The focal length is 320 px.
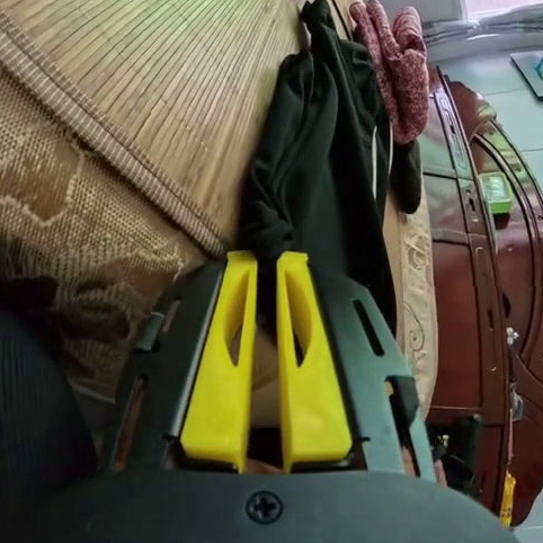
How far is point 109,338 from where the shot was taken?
7.55 inches

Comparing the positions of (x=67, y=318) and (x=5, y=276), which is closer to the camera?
(x=5, y=276)

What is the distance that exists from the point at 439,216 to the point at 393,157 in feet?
2.061

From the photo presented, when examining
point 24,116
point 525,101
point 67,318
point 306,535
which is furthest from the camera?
point 525,101

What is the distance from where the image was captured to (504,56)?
2322 mm

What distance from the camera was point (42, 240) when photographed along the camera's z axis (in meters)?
0.131

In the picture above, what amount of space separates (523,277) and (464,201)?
552 millimetres

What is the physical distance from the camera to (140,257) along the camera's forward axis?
17.3 centimetres

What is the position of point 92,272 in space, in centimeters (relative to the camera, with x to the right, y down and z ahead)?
(-9.7, 0.1, 15.7)

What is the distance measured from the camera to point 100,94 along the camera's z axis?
0.451 feet

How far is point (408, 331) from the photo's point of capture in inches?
45.57

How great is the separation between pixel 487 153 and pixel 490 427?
183.0 centimetres

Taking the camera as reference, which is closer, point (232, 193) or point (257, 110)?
point (232, 193)

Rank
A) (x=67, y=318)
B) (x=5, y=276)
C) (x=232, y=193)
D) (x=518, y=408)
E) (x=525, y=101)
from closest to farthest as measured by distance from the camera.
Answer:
1. (x=5, y=276)
2. (x=67, y=318)
3. (x=232, y=193)
4. (x=518, y=408)
5. (x=525, y=101)

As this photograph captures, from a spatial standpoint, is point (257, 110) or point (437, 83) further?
point (437, 83)

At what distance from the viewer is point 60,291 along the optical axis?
0.153 meters

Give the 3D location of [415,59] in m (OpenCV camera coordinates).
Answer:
(0.451, -0.654, 0.794)

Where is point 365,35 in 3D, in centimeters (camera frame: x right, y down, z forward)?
(32.6, -80.1, 87.5)

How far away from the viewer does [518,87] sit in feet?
6.990

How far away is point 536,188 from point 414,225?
45.57 inches

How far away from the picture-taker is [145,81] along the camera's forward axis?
0.166m

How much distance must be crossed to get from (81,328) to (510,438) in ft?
5.308

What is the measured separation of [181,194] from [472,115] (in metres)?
2.819
